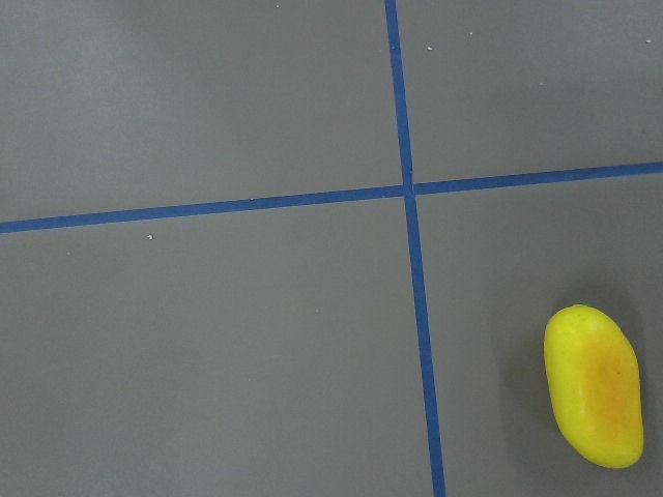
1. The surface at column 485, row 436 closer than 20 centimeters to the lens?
no
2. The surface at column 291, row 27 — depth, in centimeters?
roughly 43.4 centimeters
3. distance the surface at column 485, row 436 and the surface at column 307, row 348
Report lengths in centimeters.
roughly 16.0 centimeters
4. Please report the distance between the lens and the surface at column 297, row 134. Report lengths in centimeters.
roughly 42.3 centimeters
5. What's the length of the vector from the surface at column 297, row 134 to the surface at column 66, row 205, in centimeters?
roughly 21.5 centimeters
